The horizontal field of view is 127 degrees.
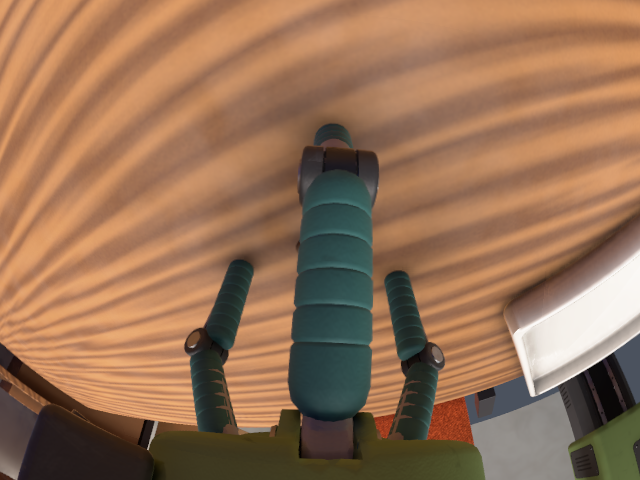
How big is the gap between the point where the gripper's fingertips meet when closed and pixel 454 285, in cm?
8.5

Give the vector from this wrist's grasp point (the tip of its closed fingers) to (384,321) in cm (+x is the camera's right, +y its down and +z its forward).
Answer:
(4.0, 5.0, 4.6)

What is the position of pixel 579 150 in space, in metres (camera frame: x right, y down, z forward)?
(0.129, -0.045, 0.097)

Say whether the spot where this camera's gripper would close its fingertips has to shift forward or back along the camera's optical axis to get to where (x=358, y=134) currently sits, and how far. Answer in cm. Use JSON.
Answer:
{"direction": "back", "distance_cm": 2.6}

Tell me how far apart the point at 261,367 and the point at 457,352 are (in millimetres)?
164

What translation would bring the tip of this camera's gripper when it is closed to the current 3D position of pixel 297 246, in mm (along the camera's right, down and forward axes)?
(-12, 1, 1)

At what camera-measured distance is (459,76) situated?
0.285 ft

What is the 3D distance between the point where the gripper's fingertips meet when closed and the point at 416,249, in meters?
0.048

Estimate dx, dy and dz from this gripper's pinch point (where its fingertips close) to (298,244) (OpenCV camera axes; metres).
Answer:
(-0.011, 0.000, 0.001)

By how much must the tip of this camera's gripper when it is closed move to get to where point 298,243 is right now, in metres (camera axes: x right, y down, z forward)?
(-0.011, -0.001, 0.002)

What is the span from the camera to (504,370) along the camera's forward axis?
0.239 m

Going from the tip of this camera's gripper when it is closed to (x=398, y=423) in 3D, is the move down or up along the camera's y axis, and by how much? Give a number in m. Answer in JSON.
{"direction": "down", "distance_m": 0.061}

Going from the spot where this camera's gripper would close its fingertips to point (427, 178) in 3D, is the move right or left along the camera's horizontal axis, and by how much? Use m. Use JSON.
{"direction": "right", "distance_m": 0.044}

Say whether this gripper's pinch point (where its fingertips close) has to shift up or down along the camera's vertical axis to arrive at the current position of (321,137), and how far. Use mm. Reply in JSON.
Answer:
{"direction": "up", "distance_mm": 36}

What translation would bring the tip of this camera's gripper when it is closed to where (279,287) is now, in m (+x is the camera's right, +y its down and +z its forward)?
(-0.024, 0.024, 0.028)

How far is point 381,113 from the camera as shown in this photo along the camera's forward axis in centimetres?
9.9

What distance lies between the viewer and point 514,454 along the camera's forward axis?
242.0cm
